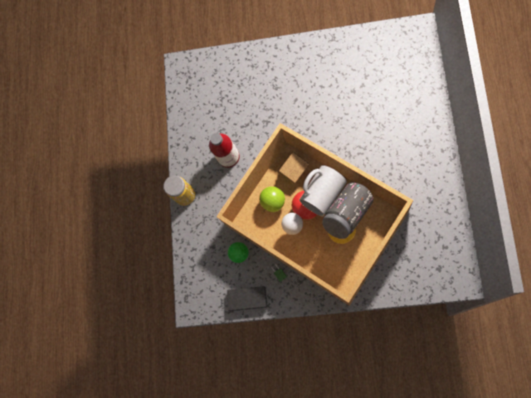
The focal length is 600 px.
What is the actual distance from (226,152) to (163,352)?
3.336 feet

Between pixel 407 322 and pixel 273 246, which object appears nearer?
pixel 273 246

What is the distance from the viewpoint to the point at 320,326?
2194mm

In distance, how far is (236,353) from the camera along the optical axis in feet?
7.273

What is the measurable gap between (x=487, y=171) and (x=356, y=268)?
0.432 m

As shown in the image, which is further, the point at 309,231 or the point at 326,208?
the point at 309,231

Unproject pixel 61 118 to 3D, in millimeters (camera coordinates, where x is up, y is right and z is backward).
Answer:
(345, -878, -2567)

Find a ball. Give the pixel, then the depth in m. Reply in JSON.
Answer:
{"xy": [292, 224], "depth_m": 1.535}

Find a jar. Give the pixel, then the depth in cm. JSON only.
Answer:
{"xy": [348, 211], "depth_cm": 145.7}

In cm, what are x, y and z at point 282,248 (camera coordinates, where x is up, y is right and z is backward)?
(-13.4, 4.6, -161.5)

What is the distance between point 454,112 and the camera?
1603 millimetres

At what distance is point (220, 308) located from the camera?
5.262 ft

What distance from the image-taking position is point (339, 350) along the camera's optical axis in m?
2.164

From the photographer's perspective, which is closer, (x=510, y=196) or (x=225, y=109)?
(x=225, y=109)

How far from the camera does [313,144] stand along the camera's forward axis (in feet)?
5.082

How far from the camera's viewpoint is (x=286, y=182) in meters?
1.657

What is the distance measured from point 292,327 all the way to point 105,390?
74.9 cm

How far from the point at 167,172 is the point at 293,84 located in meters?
0.883

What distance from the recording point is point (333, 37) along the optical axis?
1745 mm
